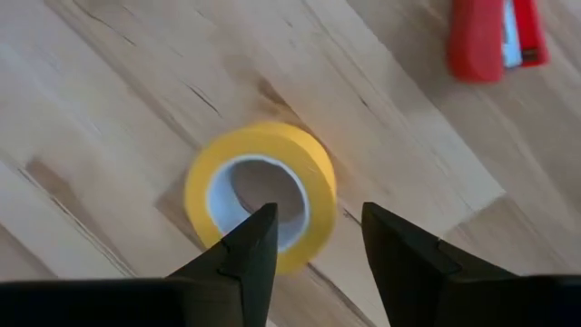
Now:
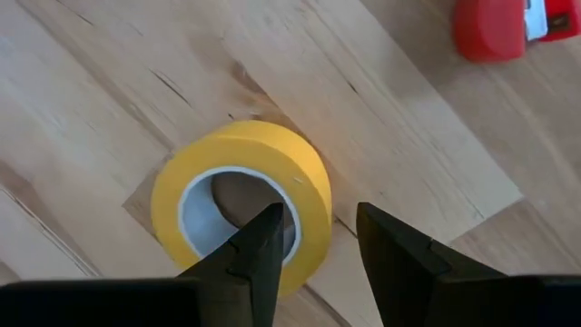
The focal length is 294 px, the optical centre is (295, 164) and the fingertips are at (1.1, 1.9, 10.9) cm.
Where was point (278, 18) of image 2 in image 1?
[300, 42]
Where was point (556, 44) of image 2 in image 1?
[530, 69]
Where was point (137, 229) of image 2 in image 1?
[166, 224]
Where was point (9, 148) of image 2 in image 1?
[51, 152]
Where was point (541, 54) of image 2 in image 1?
[518, 76]
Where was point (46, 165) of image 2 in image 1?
[84, 167]
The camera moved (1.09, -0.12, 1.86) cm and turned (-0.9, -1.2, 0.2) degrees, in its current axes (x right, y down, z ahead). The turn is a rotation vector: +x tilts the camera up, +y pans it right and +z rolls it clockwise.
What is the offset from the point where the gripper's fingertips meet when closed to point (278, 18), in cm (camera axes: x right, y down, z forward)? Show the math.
Match in image 1: (300, 42)
Lens distortion: small
Corrected for the turn = (300, 42) rotated by (0.9, 1.2, -0.2) degrees = (306, 36)
Disparity in x = 306 − 278 = 28 px
Pixels from centre = 306 − 295 = 11 px
Depth = (focal length × move right − pixels from centre × move ahead) / disparity = (294 × 1.09 − 11 × 1.86) / 28 = (320.46 − 20.46) / 28 = 300 / 28 = 10.7 cm
Right of the camera = (x − centre x) × depth / focal length = (278 − 295) × 10.7 / 294 = -0.6 cm
Down from the camera = (y − centre y) × depth / focal length = (18 − 164) × 10.7 / 294 = -5.3 cm
Offset = (right, down, depth) − fingertips = (-0.6, -5.3, 10.7) − (1.1, 1.9, 10.9) = (-1.7, -7.2, -0.2) cm
Would the fingertips close on that exact spot? no
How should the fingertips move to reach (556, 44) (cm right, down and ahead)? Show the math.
Match in image 1: (530, 69)
Lens distortion: small, but there's too little parallax to triangulate reliably
Estimated depth ≈ 9.4 cm
Right of the camera = (x − centre x) × depth / focal length = (556 − 295) × 9.4 / 294 = 8.3 cm
Down from the camera = (y − centre y) × depth / focal length = (44 − 164) × 9.4 / 294 = -3.8 cm
Offset = (right, down, depth) − fingertips = (8.3, -3.8, 9.4) − (1.1, 1.9, 10.9) = (7.2, -5.7, -1.5) cm
Would the fingertips close on that exact spot? no
